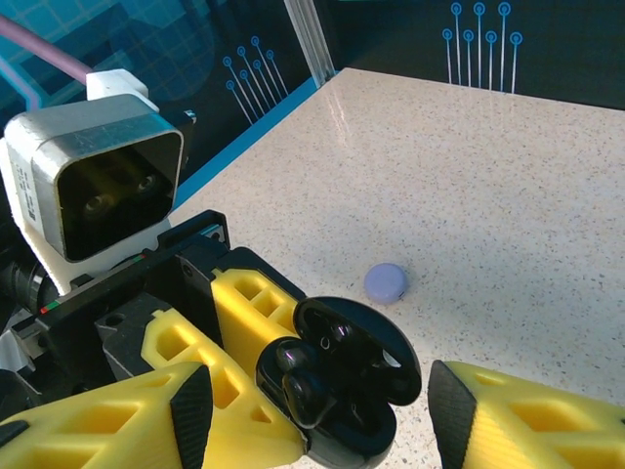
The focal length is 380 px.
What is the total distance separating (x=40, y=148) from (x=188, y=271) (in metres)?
0.074

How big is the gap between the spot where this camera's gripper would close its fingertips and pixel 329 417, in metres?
0.025

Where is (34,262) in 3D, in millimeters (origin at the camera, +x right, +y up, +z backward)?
(-128, -11, -173)

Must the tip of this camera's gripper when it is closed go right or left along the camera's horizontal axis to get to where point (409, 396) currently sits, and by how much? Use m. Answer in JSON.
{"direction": "right", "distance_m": 0.027}

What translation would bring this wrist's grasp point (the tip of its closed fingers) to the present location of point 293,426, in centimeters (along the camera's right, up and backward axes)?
(-0.8, -2.3, -2.3)

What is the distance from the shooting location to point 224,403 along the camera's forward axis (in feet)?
0.393

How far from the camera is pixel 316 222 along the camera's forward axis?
558 mm

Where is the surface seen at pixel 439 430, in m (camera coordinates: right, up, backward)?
(0.028, -0.043, -0.086)

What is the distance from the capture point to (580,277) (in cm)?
38.0

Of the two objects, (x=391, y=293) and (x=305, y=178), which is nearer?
(x=391, y=293)

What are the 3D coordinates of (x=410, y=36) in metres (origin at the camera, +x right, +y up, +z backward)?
(0.168, 0.351, -0.660)

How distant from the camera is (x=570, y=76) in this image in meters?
0.516

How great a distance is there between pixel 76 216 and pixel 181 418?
0.068 metres

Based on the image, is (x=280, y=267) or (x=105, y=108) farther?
(x=280, y=267)

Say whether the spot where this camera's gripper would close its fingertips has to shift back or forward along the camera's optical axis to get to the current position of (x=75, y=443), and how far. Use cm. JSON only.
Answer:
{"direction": "back", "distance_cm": 3.6}

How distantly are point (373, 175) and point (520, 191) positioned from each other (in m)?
0.203

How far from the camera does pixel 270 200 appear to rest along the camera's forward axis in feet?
2.059

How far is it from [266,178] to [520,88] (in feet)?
1.406

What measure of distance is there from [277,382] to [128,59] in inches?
27.07

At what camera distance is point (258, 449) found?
111mm

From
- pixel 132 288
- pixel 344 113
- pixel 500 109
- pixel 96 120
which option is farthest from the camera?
pixel 344 113

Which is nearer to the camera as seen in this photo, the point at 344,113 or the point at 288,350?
the point at 288,350

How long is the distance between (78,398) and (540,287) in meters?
0.420

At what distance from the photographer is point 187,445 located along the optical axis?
0.078m

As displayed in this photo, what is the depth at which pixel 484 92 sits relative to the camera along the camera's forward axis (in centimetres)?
61.5

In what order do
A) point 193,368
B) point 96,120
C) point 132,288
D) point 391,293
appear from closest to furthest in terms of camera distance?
point 193,368 → point 96,120 → point 132,288 → point 391,293

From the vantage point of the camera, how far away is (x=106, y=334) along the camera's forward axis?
129 millimetres
